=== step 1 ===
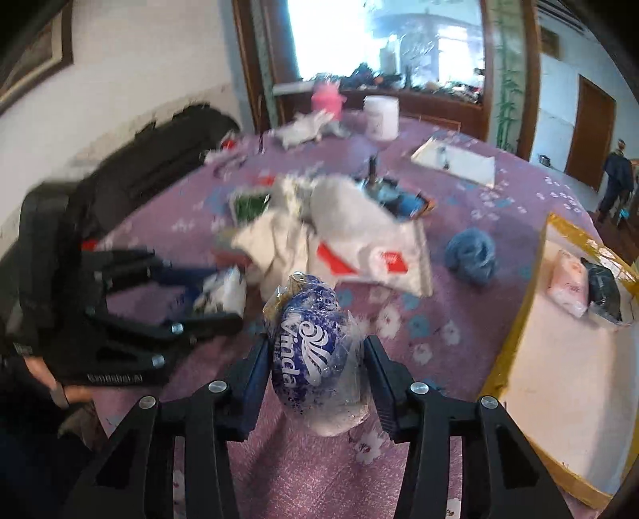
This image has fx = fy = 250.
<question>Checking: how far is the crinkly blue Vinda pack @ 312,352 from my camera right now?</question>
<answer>0.099 m</answer>
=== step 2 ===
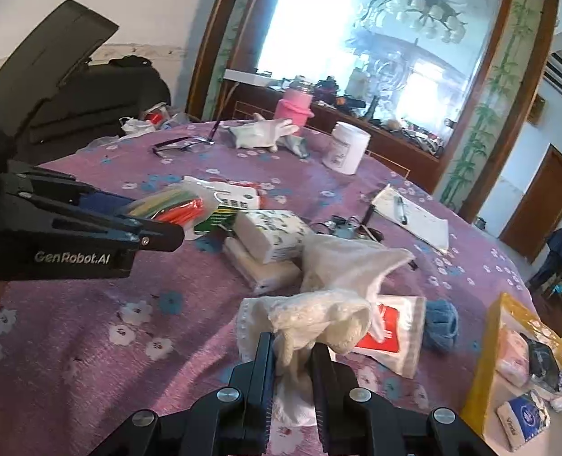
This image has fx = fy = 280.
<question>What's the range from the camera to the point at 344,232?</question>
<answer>0.266 m</answer>
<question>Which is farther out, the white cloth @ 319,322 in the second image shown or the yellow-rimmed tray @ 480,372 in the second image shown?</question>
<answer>The yellow-rimmed tray</answer>
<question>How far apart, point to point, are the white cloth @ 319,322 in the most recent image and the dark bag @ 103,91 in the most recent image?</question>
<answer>1.456 m</answer>
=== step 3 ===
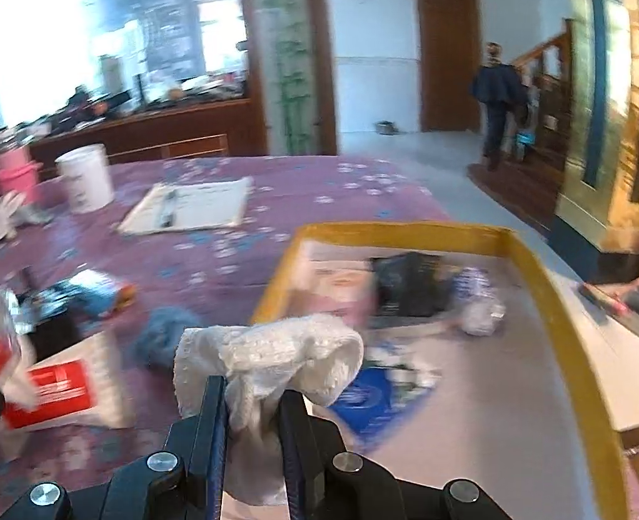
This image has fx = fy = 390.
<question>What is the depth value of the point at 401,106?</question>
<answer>4.570 m</answer>
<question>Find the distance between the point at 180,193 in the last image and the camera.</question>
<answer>0.608 m</answer>
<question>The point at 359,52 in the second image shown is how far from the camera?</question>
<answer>1.298 m</answer>
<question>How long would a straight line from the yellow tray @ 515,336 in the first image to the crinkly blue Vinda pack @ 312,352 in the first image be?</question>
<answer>0.148 m</answer>
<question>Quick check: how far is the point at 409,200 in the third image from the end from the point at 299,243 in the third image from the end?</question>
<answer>0.171 m</answer>
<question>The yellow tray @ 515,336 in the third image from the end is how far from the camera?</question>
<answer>0.128 m</answer>
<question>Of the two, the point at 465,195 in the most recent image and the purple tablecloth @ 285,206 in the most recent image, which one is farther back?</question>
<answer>The point at 465,195 in the most recent image</answer>
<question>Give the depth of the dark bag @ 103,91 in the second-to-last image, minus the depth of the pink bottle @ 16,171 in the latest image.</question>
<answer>0.493 m</answer>
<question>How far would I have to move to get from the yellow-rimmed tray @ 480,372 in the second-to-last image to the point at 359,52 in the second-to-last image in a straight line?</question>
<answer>1.605 m</answer>
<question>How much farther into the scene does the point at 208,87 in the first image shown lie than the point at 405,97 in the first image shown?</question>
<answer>0.321 m</answer>
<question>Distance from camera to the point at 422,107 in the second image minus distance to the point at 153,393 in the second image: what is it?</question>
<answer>1.050 m</answer>
